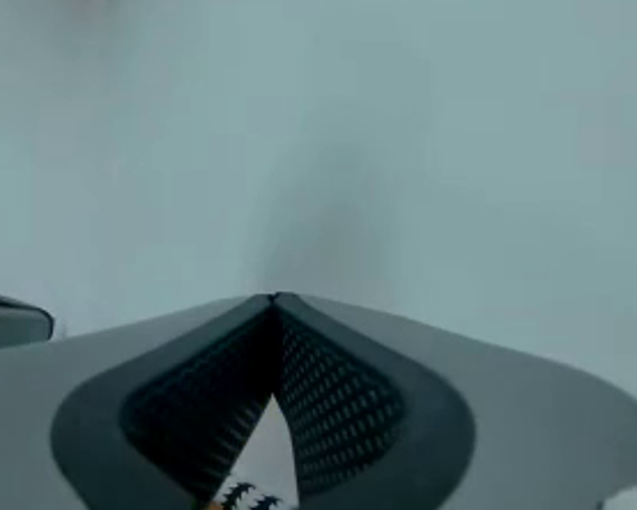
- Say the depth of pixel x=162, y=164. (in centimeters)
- 80.0 centimeters
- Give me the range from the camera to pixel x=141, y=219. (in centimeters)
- 87.1 centimeters
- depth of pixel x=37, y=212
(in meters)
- 1.054 meters
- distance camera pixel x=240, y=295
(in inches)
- 26.3 inches
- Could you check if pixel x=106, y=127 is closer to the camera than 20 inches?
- no
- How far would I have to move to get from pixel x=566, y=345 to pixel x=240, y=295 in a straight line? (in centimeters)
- 51.6 centimeters
